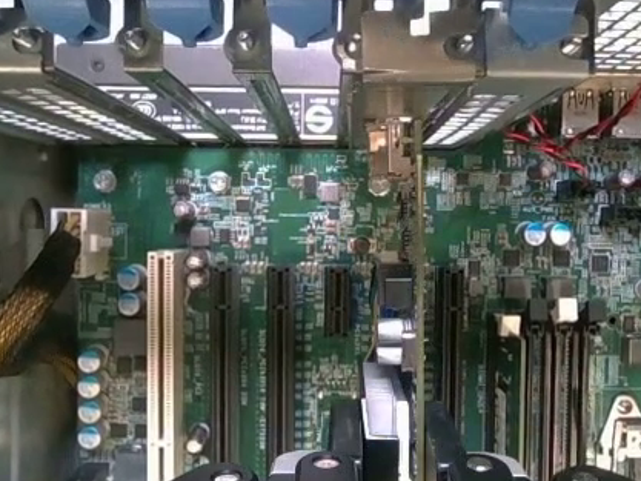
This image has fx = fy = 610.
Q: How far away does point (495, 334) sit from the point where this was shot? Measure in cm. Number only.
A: 22.1
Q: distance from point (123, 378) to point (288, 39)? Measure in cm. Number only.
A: 15.8
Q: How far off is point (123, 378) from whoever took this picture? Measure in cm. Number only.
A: 22.4
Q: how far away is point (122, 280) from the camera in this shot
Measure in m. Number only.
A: 0.220
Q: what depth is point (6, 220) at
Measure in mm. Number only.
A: 193
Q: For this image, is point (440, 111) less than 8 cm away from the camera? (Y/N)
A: N
